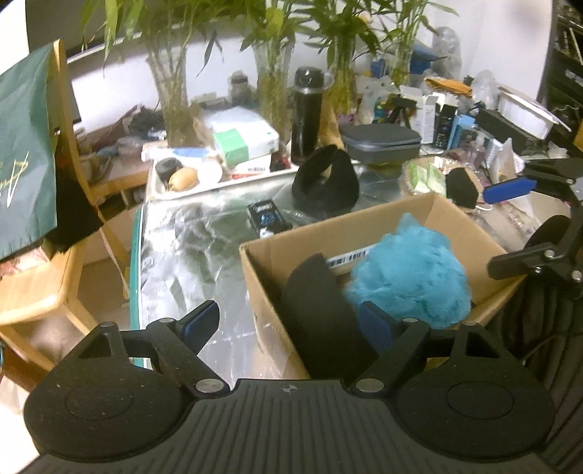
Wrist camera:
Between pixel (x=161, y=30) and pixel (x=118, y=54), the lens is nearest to pixel (x=161, y=30).
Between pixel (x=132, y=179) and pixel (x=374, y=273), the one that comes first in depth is pixel (x=374, y=273).
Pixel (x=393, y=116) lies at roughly twenty-nine inches from the camera.
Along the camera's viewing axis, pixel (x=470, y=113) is twenty-six inches out.
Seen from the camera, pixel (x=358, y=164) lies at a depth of twenty-six inches.
